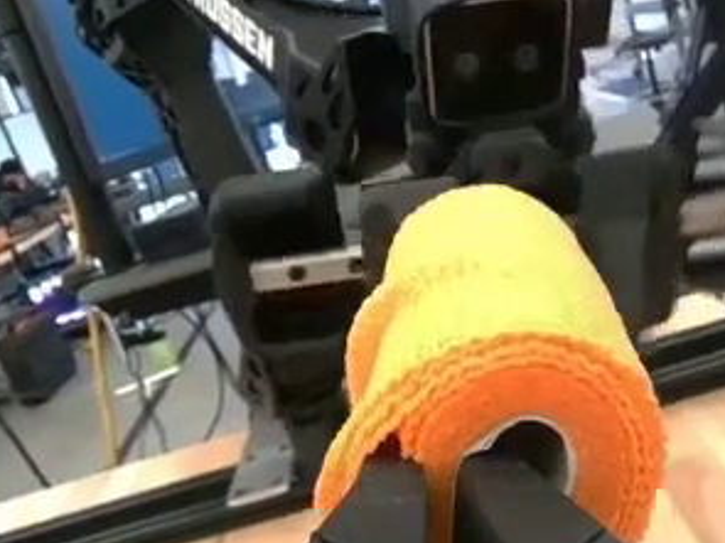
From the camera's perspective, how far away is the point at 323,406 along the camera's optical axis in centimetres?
60.0

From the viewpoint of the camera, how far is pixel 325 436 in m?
0.60

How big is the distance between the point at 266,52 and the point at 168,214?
674 millimetres

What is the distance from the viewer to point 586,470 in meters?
0.10

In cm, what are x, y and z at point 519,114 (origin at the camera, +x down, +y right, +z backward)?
(-5.0, 5.0, -25.8)

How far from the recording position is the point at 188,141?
555mm

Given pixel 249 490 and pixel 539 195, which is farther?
pixel 249 490

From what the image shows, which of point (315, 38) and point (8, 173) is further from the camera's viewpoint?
point (8, 173)

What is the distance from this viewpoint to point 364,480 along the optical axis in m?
0.09

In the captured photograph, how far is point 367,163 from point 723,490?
1.004ft

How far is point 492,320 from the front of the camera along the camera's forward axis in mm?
103

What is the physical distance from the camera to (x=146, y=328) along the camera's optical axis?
3.996ft

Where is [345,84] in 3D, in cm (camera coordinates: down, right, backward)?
(-7.9, -0.7, -34.5)

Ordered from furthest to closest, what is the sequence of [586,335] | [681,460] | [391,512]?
1. [681,460]
2. [586,335]
3. [391,512]

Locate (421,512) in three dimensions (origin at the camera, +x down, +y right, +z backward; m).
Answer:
(0.024, 0.006, -0.076)

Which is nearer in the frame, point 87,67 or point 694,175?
point 694,175

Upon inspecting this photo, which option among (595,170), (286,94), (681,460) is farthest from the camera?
(681,460)

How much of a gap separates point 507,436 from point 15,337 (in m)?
4.21

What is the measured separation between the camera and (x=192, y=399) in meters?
3.22

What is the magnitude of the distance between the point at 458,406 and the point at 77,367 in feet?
14.66

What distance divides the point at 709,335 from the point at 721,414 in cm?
8.8

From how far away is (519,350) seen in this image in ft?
0.32

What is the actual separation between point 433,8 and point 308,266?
3.38 inches
